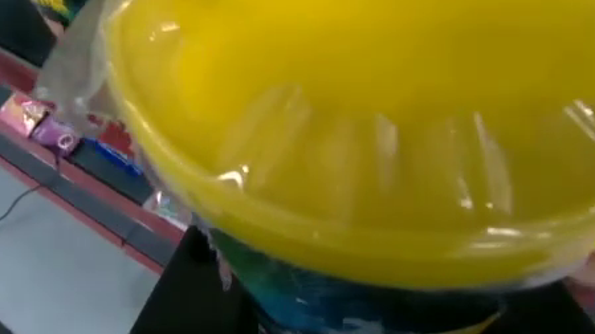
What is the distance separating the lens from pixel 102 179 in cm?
84.9

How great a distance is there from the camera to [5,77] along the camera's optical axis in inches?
18.15

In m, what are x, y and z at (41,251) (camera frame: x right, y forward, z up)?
(-0.748, 1.296, -0.245)

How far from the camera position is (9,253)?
4.257 ft

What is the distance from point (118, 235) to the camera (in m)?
1.239

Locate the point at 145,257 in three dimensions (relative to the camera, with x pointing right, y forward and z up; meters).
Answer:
(-0.418, 1.213, -0.249)

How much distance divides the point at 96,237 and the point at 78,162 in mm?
505

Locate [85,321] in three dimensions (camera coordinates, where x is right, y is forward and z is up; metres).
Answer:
(-0.575, 1.209, -0.418)

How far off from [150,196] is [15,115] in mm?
396

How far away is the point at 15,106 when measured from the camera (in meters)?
0.958

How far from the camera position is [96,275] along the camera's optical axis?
125.6 centimetres

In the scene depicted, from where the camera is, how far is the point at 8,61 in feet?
1.478

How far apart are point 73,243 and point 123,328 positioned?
0.300m

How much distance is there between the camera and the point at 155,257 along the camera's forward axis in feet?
3.935

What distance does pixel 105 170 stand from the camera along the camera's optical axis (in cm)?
85.6
